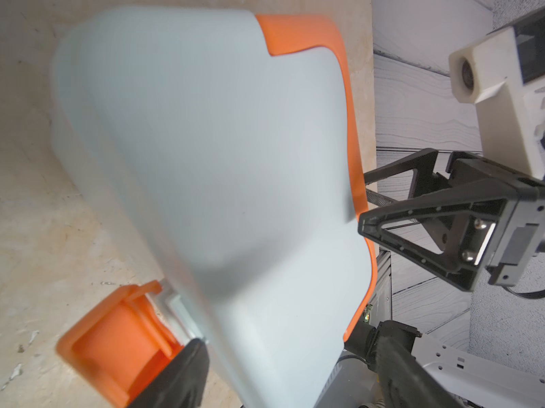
Operator: What is the distance between the camera and point (76, 199)? (Unit: cm) A rough figure will do. Tell me briefly.
Robot: Roughly 18 centimetres from the viewpoint.
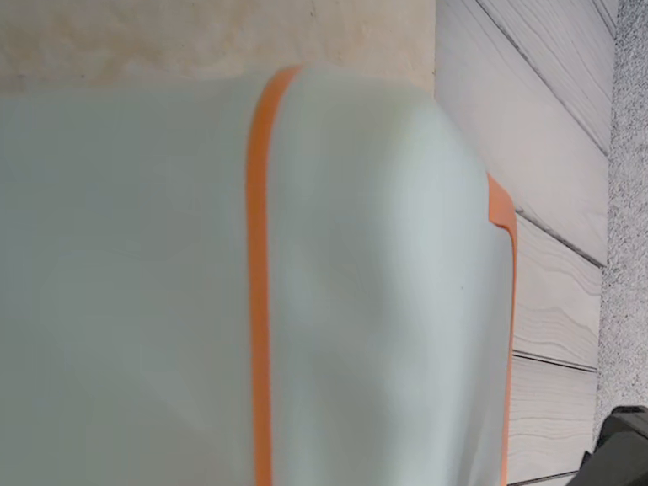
Operator: What is the distance between the camera and point (617, 316)? (Unit: cm) A rough figure will do. Tell me briefly.
Robot: Roughly 68 centimetres from the viewpoint.
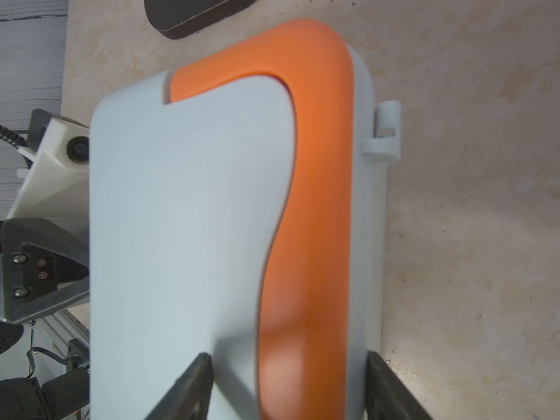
Operator: What is the distance between the camera and point (373, 124)? (Unit: cm) A rough figure will do. Tell me briefly.
Robot: Roughly 8 centimetres from the viewpoint.
